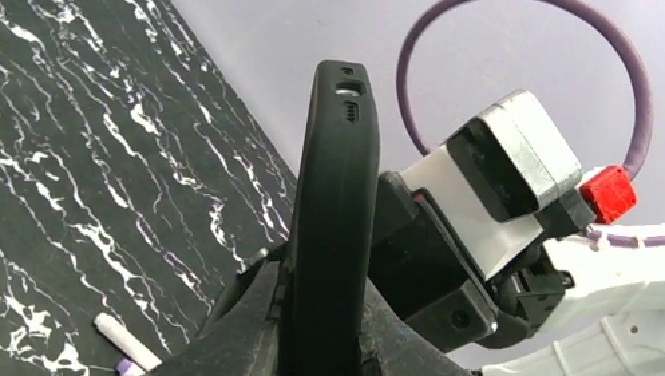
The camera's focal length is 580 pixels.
Q1. Is the gap between the camera and the surface at (201, 320) smaller than 0.29 m? Yes or no?
A1. No.

Q2. Is the gap between the camera and the surface at (466, 78) smaller than 0.3 m? Yes or no?
A2. No.

Q3. Is the gap between the camera and the surface at (586, 91) smaller than 2 m? Yes or no?
A3. Yes.

Q4. Is the gap between the camera and the surface at (27, 234) smaller than 0.28 m? Yes or no?
A4. No.

Q5. Is the gap between the camera and the surface at (99, 78) smaller than 0.4 m? Yes or no?
A5. No.

Q6. Is the gap between the camera and the surface at (76, 323) smaller than 1 m? Yes or no?
A6. Yes.

Q7. What's the spatial distance between the surface at (76, 323) and the surface at (201, 320) in meters?
A7. 0.128

